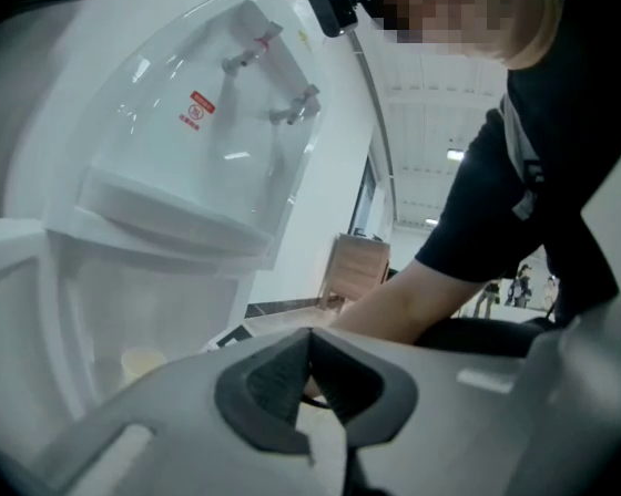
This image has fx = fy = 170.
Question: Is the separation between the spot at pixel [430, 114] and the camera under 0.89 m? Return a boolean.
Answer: false

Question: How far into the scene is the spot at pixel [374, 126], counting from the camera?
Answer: roughly 2.22 m

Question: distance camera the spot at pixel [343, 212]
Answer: roughly 1.66 m

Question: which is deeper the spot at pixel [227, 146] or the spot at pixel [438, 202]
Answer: the spot at pixel [438, 202]

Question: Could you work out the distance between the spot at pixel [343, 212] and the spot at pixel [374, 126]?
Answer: roughly 1.79 m

